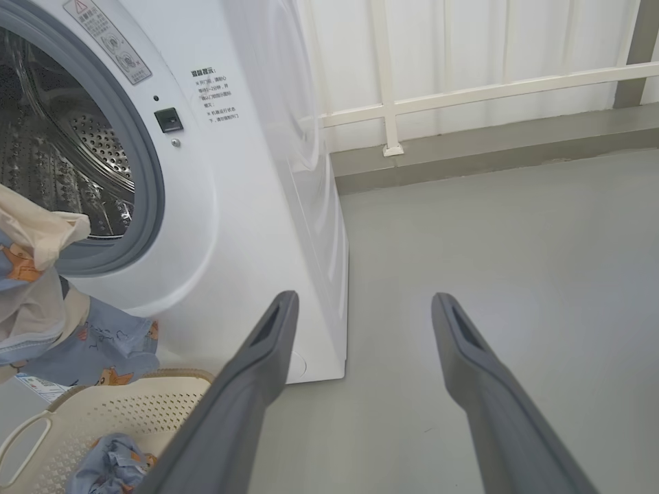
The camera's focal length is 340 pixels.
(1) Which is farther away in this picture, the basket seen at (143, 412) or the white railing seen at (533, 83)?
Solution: The white railing.
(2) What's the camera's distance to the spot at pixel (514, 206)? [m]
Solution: 0.89 metres.
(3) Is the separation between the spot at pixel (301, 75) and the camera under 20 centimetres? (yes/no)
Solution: No.
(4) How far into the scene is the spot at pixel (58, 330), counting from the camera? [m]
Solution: 0.33 metres.
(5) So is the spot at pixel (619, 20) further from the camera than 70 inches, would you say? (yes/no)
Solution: No.
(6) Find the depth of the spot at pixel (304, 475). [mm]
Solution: 483 millimetres.
